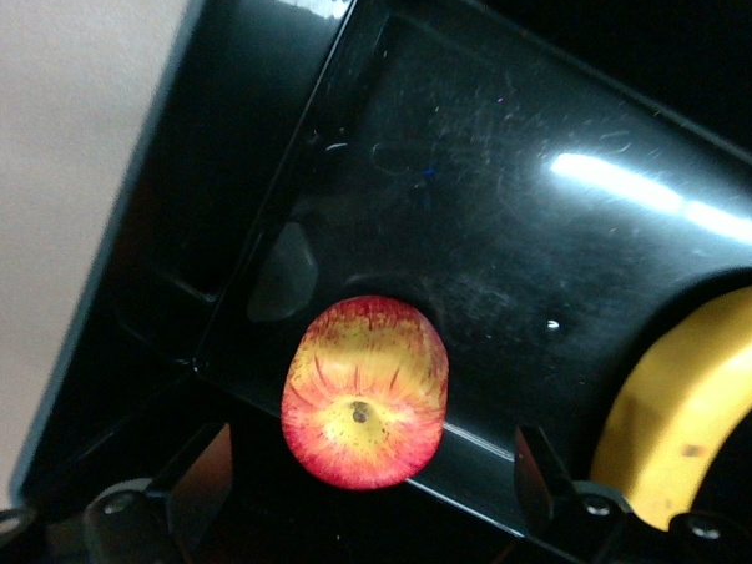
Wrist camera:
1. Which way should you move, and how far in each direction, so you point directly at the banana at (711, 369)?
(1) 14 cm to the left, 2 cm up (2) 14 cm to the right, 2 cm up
2
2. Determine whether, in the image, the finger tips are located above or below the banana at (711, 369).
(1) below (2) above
1
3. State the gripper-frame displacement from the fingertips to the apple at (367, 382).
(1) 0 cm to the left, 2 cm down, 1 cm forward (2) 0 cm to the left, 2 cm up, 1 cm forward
2
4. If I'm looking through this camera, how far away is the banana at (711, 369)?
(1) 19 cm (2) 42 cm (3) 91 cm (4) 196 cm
1
